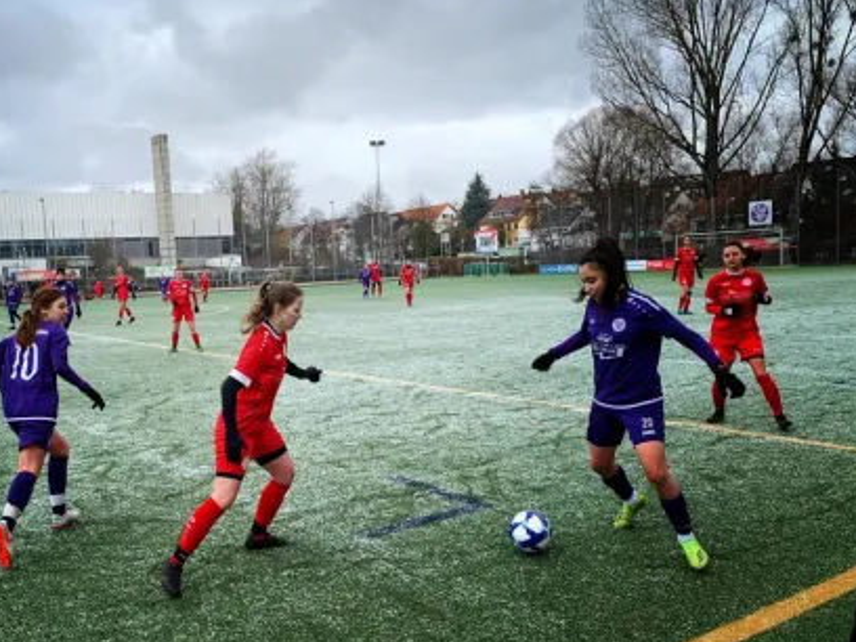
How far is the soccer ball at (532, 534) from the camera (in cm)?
457.4
